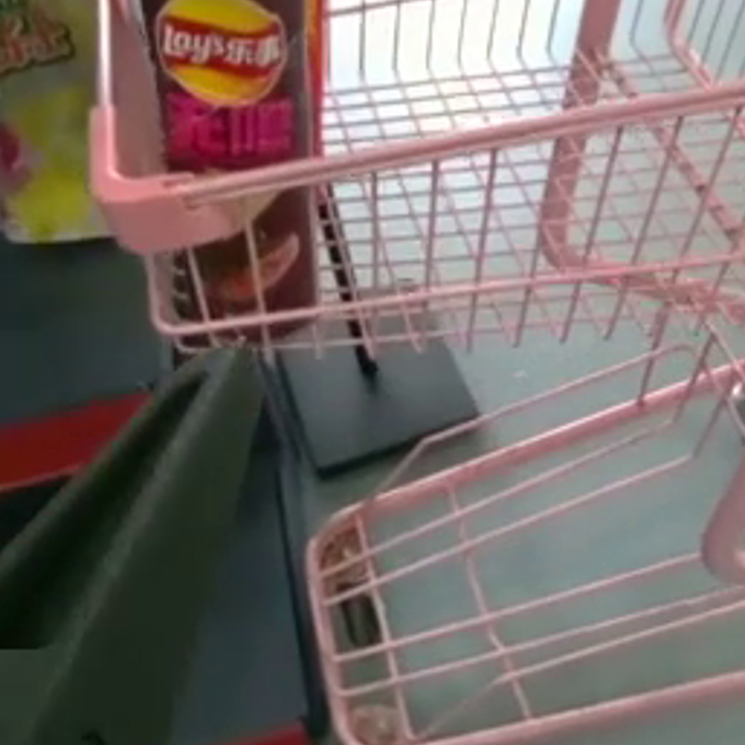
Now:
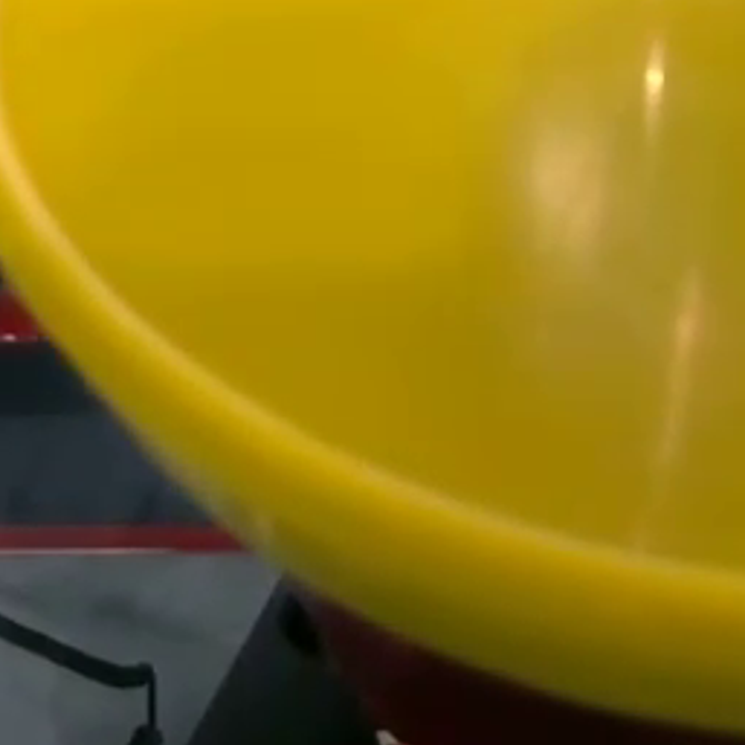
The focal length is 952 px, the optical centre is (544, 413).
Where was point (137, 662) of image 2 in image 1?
out of view
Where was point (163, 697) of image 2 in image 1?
out of view
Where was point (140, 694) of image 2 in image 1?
out of view
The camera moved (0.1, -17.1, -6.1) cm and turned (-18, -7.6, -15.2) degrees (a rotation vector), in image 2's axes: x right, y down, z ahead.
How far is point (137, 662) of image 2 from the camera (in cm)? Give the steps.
Same point in image 1: out of view, so can't triangulate
Depth ≈ 105.8 cm
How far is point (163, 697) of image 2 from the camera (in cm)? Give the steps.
Same point in image 1: out of view, so can't triangulate
Depth ≈ 104.8 cm
